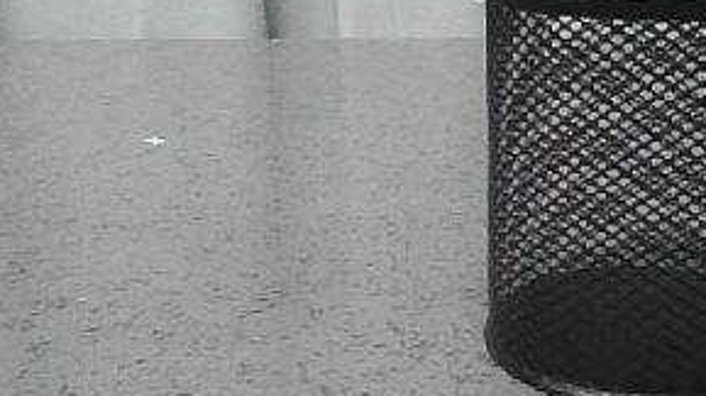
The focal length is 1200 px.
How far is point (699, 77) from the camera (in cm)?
25.0
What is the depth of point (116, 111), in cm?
73.0
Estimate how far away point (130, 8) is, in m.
0.705
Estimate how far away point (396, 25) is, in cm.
67.3
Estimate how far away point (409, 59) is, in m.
0.680
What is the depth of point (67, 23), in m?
0.704
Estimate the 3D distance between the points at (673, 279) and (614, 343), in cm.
2.1
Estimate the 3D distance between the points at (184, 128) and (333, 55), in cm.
9.9
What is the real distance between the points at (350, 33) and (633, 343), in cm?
45.6
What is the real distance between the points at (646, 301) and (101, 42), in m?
0.537
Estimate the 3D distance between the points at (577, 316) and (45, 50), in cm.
54.1
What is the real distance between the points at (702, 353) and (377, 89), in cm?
44.7
